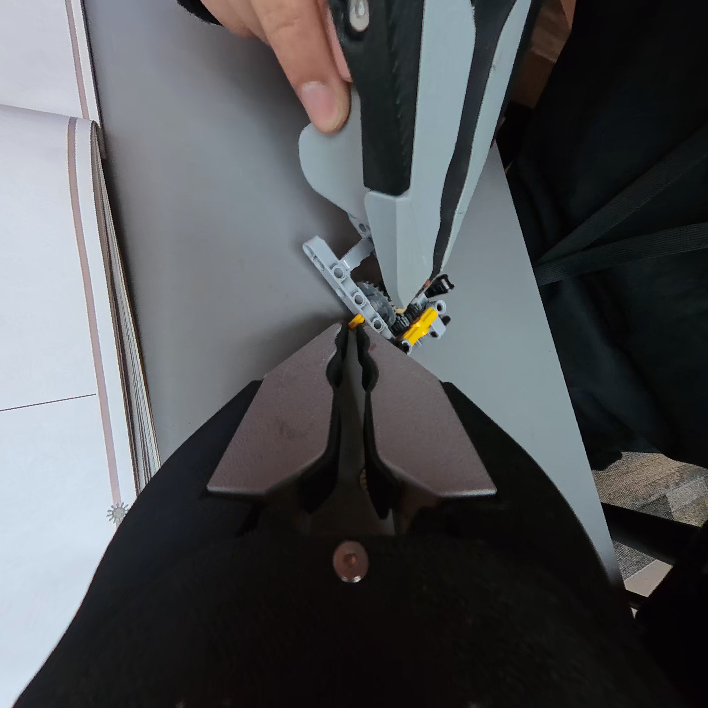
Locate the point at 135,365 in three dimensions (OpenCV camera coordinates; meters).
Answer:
(-0.086, 0.005, 0.117)

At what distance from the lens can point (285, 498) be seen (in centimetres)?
6.6

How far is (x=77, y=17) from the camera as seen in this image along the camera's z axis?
0.140 meters

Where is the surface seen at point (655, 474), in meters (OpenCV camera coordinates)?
(1.328, 0.529, 1.309)

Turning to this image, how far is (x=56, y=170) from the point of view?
109mm

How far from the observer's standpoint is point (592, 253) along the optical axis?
207 millimetres

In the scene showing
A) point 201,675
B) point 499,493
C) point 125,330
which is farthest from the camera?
point 125,330

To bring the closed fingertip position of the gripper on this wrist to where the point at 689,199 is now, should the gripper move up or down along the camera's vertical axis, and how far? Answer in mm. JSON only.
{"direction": "up", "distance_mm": 74}

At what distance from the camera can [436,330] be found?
0.169 meters

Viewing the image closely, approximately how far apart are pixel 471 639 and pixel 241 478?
1.98 inches

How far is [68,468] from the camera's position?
0.325 feet

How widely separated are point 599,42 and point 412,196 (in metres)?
0.236

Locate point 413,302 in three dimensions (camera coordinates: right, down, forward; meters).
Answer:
(0.032, -0.028, 0.158)

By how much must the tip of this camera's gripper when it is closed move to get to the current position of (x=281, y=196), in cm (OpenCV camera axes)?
(-4.0, -7.2, 1.3)

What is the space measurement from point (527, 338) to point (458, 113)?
174 mm

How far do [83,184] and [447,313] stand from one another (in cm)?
18.4

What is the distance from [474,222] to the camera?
0.224 meters

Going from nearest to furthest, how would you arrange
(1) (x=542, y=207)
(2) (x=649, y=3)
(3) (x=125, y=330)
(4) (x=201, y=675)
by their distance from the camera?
(4) (x=201, y=675) → (3) (x=125, y=330) → (2) (x=649, y=3) → (1) (x=542, y=207)

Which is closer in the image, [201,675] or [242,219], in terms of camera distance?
[201,675]

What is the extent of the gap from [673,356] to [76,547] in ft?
1.060

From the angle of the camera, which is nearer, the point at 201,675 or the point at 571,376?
the point at 201,675

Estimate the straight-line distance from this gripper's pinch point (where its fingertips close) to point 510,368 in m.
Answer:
0.120

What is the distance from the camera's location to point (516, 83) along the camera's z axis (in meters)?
0.323

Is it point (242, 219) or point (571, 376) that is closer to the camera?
point (242, 219)

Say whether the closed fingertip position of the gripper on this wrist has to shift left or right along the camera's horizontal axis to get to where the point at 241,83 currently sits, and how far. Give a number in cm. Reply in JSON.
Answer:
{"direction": "left", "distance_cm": 6.5}

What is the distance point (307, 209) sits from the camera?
16.9cm

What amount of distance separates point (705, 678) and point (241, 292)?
0.355 metres
